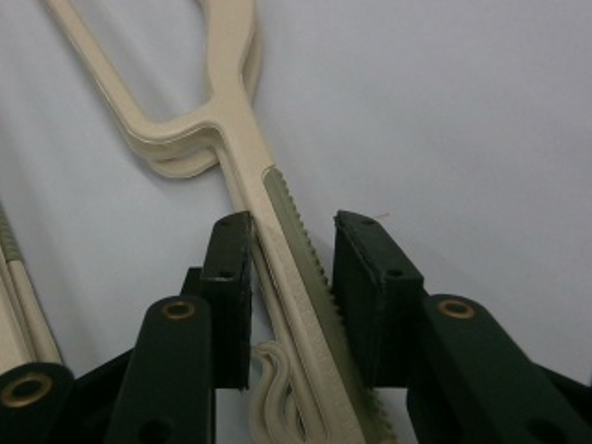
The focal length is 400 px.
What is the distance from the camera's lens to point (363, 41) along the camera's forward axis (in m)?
0.153

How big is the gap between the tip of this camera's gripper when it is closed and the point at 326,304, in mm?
31

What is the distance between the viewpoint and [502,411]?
0.048 m

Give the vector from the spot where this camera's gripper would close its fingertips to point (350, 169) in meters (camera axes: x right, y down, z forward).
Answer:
(0.018, -0.023, 0.016)

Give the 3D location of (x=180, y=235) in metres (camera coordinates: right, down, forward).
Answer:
(-0.034, 0.004, 0.115)

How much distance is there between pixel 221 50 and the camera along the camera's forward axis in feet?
0.396

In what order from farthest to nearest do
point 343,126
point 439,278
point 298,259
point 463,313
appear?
point 343,126 → point 439,278 → point 298,259 → point 463,313

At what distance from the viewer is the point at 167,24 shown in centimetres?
15.2

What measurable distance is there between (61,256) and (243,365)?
0.070 meters

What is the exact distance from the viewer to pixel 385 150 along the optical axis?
13.2 cm

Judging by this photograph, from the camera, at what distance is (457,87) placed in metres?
0.145

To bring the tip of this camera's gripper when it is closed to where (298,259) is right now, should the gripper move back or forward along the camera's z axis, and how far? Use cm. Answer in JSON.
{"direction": "back", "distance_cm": 2.4}

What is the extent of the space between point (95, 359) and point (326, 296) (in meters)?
0.058

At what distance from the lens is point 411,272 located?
0.231 feet

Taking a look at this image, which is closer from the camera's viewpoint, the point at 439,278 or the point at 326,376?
the point at 326,376

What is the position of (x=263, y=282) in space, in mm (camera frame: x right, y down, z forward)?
(-7, 14, 91)

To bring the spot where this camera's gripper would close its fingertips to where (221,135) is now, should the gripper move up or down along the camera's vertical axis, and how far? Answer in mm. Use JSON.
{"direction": "up", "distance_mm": 29}

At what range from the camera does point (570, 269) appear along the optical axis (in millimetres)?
118

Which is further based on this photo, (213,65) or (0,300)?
(213,65)

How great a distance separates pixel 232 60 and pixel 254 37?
20 millimetres

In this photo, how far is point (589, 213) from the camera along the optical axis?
0.126 meters

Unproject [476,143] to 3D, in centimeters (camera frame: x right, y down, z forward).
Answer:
(5.8, -2.5, 13.5)

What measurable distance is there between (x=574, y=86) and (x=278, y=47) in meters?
0.105

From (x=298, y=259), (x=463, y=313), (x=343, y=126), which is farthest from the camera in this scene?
(x=343, y=126)

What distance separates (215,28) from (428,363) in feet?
0.375

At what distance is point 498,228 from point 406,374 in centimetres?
6.9
